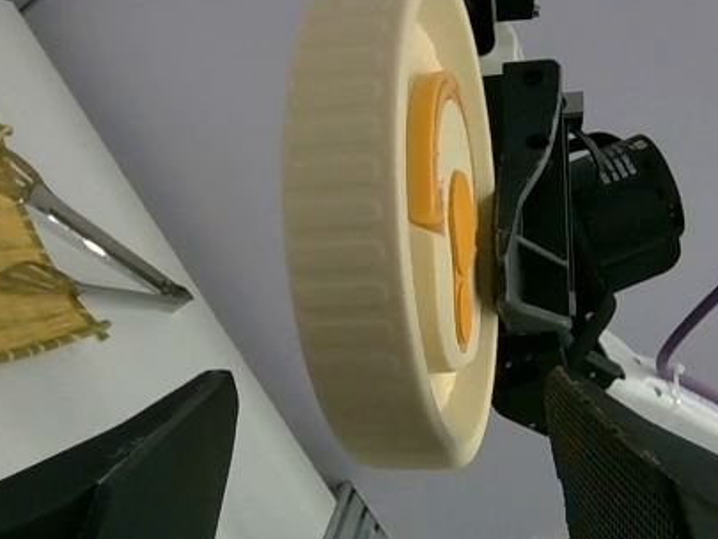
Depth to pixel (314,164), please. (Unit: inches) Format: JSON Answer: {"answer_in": 4.4}
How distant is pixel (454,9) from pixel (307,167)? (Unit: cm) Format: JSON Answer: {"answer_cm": 6.6}
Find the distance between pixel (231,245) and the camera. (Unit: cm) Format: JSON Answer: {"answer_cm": 86.0}
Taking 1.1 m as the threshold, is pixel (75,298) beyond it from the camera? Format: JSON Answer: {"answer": false}
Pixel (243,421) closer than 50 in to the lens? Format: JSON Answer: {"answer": true}
